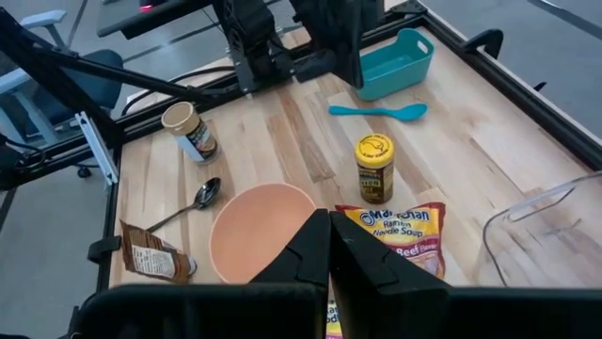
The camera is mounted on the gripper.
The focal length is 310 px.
Operator: Jaw opening for the yellow-lidded spice jar at pixel (374, 150)? In inches, please. Roughly is fine. Spell it out.
Robot: two inches
Operator: How far is the yellow-lidded spice jar at pixel (374, 150) from where the picture was taken? In inches, please. Roughly is fine. Spell it out.
Robot: fifteen inches
Operator: What is the depth value of the ramen packet at pixel (408, 230)? In inches, please. Roughly is fine. Spell it out.
Robot: fourteen inches
Operator: What is the distance between the camera and the blue spoon? In inches, please. Roughly is fine. Spell it out.
Robot: twenty-one inches
